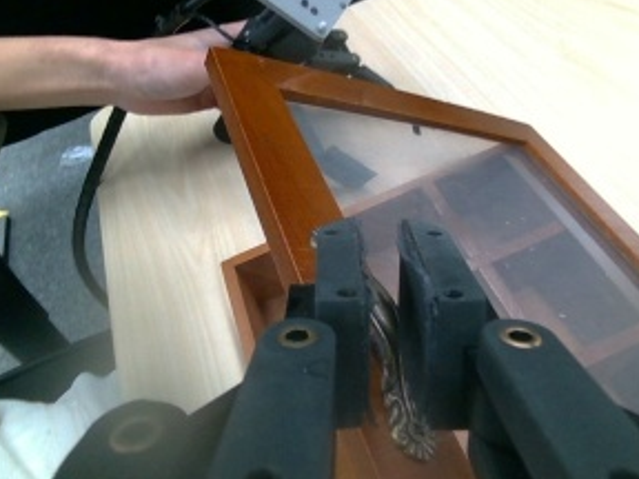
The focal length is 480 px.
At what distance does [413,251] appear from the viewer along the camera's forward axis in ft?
0.307

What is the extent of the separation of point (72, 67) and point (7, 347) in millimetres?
336

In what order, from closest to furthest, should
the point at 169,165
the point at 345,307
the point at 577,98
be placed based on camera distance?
the point at 345,307, the point at 577,98, the point at 169,165

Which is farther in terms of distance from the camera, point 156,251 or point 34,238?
point 34,238

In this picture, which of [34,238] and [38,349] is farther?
[34,238]

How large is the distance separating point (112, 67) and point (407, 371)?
32.7cm

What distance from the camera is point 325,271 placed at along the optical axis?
0.088 metres

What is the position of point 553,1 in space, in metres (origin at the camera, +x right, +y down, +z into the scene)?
(0.224, -0.228, 0.447)

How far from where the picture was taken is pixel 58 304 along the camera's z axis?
1244mm

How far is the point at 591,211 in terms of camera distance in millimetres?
269

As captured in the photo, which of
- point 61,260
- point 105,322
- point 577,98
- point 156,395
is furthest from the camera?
point 61,260

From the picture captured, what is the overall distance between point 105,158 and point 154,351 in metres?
0.191

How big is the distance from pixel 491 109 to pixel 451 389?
0.348m

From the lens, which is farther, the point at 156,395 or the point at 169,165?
the point at 169,165

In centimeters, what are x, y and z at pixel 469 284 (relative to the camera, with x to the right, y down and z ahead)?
(2.5, 0.8, 8.0)

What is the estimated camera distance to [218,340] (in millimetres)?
316

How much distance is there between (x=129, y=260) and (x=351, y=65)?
22.7 cm

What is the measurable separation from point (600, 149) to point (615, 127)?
27mm

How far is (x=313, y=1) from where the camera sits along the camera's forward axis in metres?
0.288

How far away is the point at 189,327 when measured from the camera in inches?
12.88

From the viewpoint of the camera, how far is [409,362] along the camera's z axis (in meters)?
0.092

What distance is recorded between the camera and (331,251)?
95 mm

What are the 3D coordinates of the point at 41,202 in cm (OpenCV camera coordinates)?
(-85.0, -11.2, 149.3)
